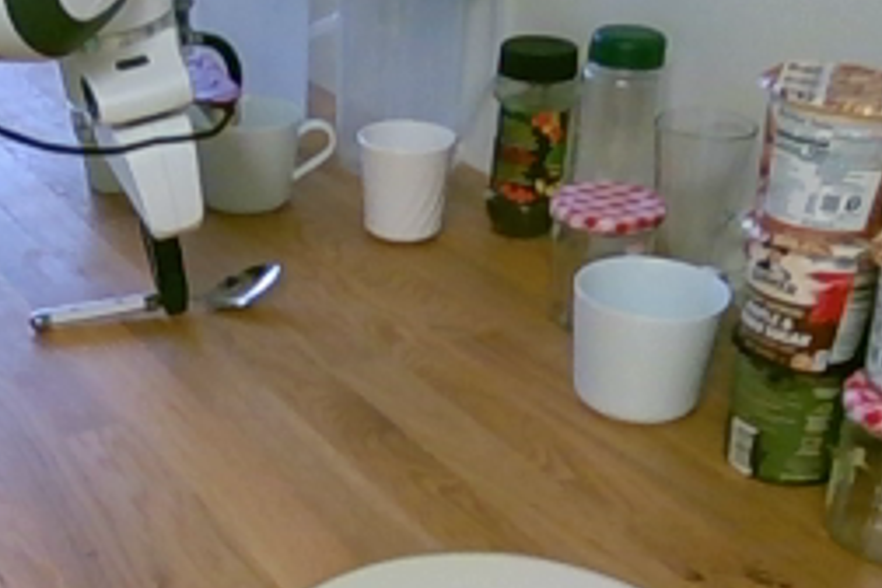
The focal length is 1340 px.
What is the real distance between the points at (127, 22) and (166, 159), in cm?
9.2
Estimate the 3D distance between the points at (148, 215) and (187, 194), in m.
0.029
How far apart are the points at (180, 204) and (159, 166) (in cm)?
2.9
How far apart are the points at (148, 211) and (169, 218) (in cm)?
1.5
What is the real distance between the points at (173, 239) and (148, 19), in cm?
16.3
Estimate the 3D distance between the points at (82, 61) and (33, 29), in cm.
10.0
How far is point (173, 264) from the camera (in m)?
0.999
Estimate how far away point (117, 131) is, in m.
0.872
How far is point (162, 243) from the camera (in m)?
0.984
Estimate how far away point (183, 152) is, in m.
0.875
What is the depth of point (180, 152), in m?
0.875
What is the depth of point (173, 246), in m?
0.989
